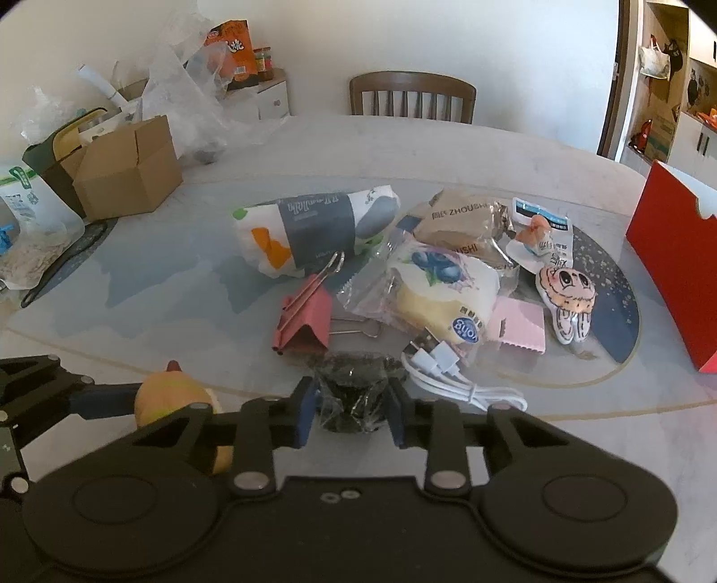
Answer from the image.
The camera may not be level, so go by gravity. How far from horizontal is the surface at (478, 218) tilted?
26 degrees
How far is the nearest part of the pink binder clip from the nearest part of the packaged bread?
3.1 cm
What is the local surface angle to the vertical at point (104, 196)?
1 degree
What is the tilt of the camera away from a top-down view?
46 degrees
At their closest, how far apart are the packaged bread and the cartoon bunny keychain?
4.1 cm
